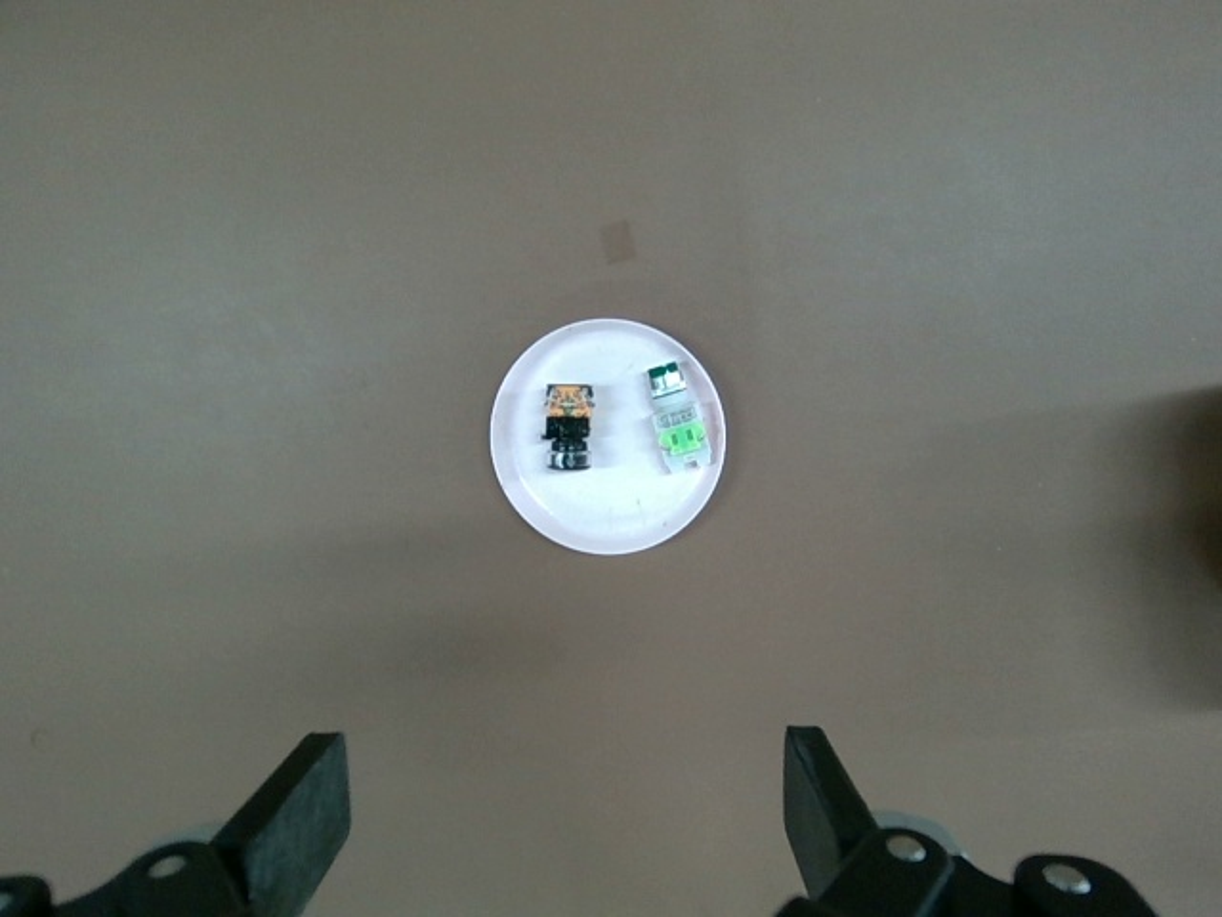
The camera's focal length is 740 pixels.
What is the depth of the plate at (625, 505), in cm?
58.5
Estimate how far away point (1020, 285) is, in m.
0.55
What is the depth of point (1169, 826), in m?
0.59
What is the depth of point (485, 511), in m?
0.61
